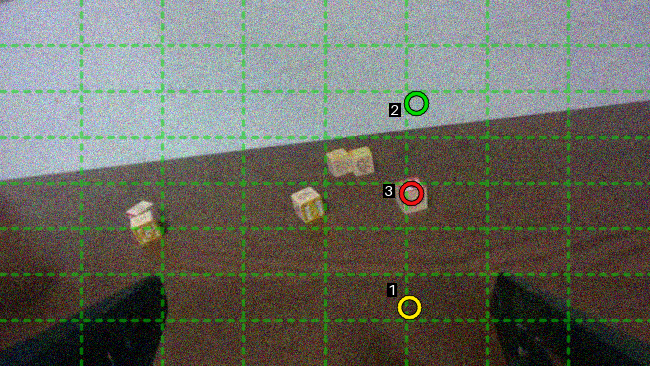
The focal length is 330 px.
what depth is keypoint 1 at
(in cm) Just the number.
28

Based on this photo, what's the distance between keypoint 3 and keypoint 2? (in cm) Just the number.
25

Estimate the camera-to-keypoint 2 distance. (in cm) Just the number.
56

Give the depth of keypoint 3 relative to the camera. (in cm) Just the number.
37

